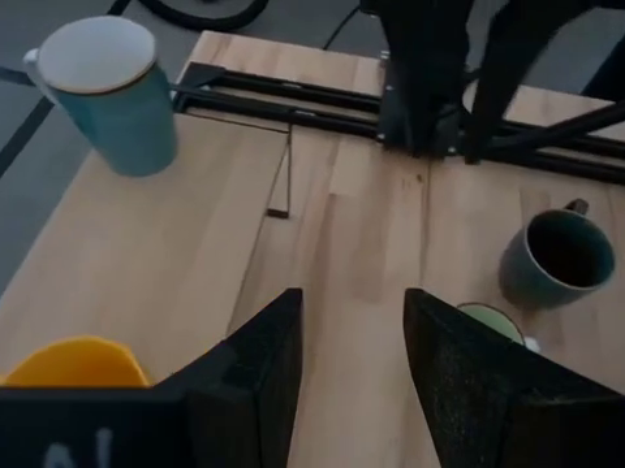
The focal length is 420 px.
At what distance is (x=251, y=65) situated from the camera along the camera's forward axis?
2.388 ft

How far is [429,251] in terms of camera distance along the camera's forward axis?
0.564 metres

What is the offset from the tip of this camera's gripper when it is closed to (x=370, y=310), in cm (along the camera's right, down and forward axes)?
(5.9, 7.4, 41.1)

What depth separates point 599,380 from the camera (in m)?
0.487

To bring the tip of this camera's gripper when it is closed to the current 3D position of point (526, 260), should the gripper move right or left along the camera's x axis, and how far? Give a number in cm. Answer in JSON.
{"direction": "right", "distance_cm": 21.7}

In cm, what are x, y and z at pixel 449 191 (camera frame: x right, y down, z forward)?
(20.1, -6.2, 61.4)

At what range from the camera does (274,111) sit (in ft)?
2.175

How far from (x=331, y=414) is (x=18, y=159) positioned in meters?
1.747

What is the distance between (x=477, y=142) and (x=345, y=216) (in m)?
0.407

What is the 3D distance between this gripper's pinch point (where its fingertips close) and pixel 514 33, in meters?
0.130

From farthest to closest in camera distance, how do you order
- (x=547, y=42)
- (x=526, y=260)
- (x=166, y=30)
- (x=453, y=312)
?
1. (x=166, y=30)
2. (x=526, y=260)
3. (x=547, y=42)
4. (x=453, y=312)

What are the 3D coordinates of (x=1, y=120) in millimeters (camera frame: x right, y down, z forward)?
(-1285, -471, 1760)

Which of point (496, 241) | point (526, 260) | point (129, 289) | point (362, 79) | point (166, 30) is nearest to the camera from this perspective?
point (129, 289)

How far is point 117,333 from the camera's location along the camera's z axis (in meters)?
0.348

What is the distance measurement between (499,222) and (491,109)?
46.0 centimetres

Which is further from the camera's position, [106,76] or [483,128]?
[106,76]

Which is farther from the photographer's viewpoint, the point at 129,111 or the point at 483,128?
the point at 129,111

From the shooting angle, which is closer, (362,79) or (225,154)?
(225,154)

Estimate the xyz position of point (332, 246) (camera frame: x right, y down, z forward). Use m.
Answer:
(0.027, 0.017, 0.563)

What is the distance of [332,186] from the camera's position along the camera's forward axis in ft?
2.008

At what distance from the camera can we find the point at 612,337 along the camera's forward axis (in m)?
0.513

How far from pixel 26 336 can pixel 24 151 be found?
5.470 ft

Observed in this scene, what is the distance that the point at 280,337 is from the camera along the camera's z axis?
76 millimetres

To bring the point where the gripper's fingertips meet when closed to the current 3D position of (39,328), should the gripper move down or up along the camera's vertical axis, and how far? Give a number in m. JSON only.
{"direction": "down", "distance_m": 0.057}

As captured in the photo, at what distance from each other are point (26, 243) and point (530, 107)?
1589 mm

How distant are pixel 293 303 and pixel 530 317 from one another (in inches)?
20.38

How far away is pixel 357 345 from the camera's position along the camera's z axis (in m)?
0.498
